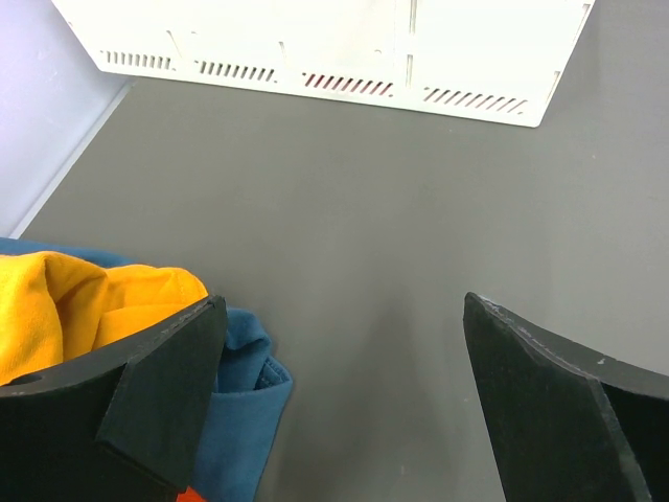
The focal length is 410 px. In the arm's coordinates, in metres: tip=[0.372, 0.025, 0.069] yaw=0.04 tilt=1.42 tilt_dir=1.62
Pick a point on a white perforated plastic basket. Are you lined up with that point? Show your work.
White perforated plastic basket: at (484, 60)
Where the gripper would land if lowered straight down: (350, 351)
Offset right in the image ~ 0.077 m
Offset up in the image ~ 0.147 m
Image right, in the arm's axes = (cos(yaw), sin(yaw)) = (cos(0.04), sin(0.04)) = (0.999, 0.040)
Image up, in the arm's axes = (-sin(yaw), cos(yaw)) = (-0.040, 0.999)
Move = offset right * image right + offset up * image up = 0.077 * (0.999, 0.040) + 0.147 * (-0.040, 0.999) = (0.071, 0.150) m
Target = tip + move = (0.372, 0.025) + (0.071, 0.150) = (0.443, 0.175) m
Length of the move = sqrt(0.071**2 + 0.150**2) = 0.166 m
Lined up (within 0.02 m)? 0.166 >= 0.02, so no
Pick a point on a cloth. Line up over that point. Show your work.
Cloth: at (252, 387)
Where the gripper would land if lowered straight down: (350, 351)
Offset right in the image ~ -0.042 m
Offset up in the image ~ -0.019 m
Image right, in the arm's axes = (cos(yaw), sin(yaw)) = (cos(0.04), sin(0.04)) = (0.999, 0.040)
Image up, in the arm's axes = (-sin(yaw), cos(yaw)) = (-0.040, 0.999)
Move = offset right * image right + offset up * image up = -0.042 * (0.999, 0.040) + (-0.019) * (-0.040, 0.999) = (-0.041, -0.021) m
Target = tip + move = (0.372, 0.025) + (-0.041, -0.021) = (0.331, 0.004) m
Length of the move = sqrt((-0.041)**2 + (-0.021)**2) = 0.046 m
Lined up already (within 0.02 m)? 0.046 >= 0.02, so no
